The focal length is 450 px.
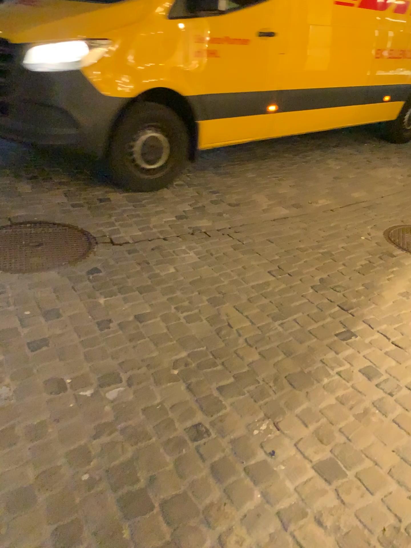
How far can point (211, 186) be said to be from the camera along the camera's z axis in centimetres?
408

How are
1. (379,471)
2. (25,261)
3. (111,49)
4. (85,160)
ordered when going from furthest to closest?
(85,160) > (111,49) > (25,261) > (379,471)

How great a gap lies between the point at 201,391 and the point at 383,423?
69 cm

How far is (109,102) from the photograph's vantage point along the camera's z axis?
325 centimetres

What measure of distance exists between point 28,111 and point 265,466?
9.54 feet

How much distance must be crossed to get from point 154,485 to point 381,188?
3.90 meters

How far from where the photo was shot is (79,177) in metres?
3.91

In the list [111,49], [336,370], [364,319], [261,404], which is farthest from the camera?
[111,49]

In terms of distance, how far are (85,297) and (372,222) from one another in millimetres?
2420

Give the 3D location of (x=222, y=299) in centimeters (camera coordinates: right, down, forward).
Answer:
(10, 17, 242)

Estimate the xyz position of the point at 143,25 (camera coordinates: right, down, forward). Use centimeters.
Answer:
(-43, -171, 320)

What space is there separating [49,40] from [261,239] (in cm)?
199

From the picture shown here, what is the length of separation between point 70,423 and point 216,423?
0.51 m

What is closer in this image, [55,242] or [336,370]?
[336,370]

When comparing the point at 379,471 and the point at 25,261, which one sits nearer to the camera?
the point at 379,471

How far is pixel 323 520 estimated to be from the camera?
1335 millimetres

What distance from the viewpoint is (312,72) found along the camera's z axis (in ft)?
14.7

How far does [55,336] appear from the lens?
203cm

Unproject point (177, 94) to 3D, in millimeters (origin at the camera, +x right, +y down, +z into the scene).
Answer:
(-211, -1355, 3543)

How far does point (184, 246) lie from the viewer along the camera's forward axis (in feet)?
9.85

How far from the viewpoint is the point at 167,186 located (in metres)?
3.95

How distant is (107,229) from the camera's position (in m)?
3.15
